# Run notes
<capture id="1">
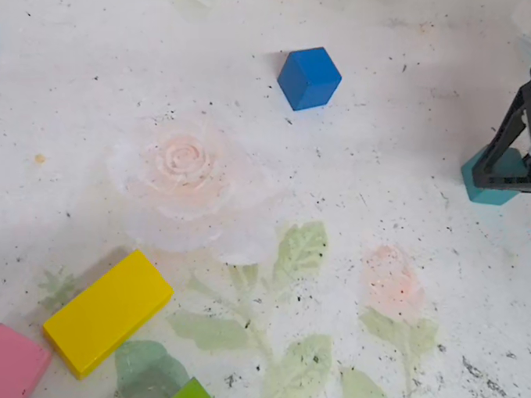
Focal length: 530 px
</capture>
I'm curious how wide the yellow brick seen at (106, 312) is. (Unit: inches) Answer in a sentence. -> In reality, the yellow brick seen at (106, 312) is 1.3 in wide.
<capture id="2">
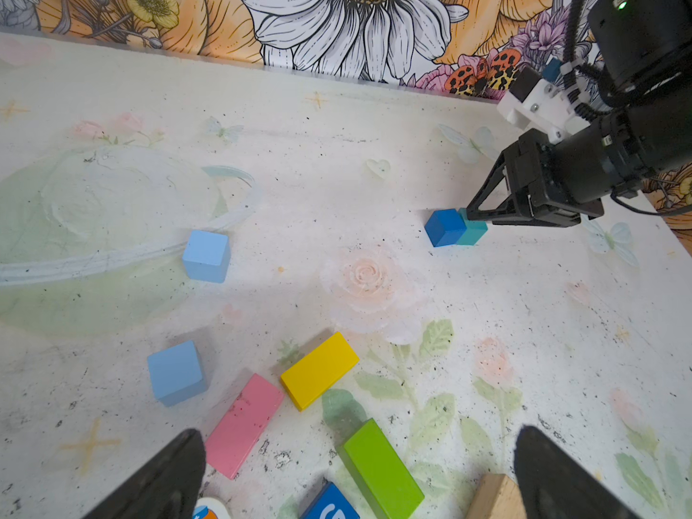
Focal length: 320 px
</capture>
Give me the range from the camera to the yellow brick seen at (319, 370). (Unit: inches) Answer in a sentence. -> The estimated depth of the yellow brick seen at (319, 370) from the camera is 10.3 in.
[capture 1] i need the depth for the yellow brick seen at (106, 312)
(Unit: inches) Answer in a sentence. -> The camera sees the yellow brick seen at (106, 312) at a depth of 10.5 in.
